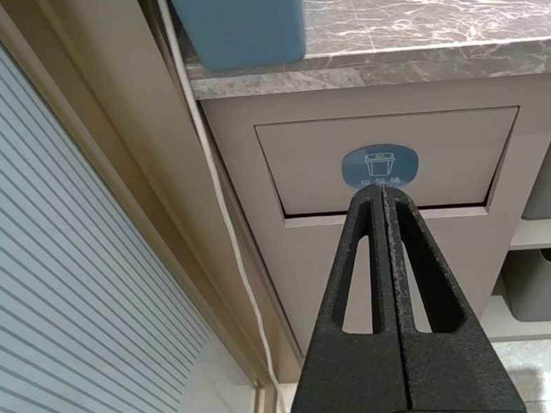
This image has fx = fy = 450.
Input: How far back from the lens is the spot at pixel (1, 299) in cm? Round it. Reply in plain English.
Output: I'd say 35 centimetres.
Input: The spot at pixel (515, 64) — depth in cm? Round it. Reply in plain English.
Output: The camera is 40 centimetres from the spot at pixel (515, 64).
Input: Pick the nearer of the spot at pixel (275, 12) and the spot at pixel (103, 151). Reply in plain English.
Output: Pretty sure it's the spot at pixel (275, 12).
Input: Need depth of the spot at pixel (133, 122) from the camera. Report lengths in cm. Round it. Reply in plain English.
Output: Roughly 47 centimetres from the viewpoint.
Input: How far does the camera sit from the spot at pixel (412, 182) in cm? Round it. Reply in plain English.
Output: It's 61 centimetres away.
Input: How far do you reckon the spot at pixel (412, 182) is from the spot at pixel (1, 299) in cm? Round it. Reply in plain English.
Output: ~47 centimetres
